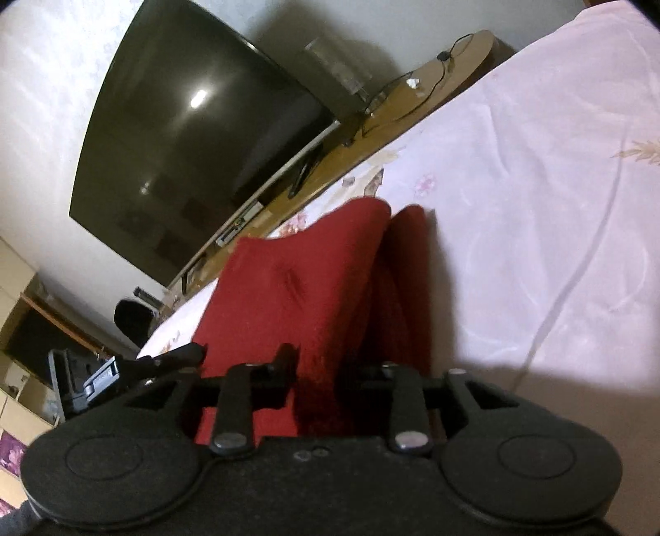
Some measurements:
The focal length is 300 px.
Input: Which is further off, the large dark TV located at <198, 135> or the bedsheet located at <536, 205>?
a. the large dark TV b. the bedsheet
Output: a. the large dark TV
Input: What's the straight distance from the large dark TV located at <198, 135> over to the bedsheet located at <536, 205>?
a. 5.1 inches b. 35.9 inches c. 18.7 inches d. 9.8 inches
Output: b. 35.9 inches
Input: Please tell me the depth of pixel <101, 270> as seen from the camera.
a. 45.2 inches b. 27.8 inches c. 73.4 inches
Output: c. 73.4 inches
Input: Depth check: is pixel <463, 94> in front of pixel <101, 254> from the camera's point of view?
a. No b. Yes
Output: b. Yes
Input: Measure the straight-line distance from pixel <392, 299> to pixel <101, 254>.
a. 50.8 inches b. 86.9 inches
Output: b. 86.9 inches
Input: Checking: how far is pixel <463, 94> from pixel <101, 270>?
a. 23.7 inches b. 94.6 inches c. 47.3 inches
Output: b. 94.6 inches
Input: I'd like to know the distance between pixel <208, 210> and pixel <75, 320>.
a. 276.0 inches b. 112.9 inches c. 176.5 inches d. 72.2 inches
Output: b. 112.9 inches
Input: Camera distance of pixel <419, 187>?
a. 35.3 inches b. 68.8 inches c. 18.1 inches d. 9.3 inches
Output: d. 9.3 inches
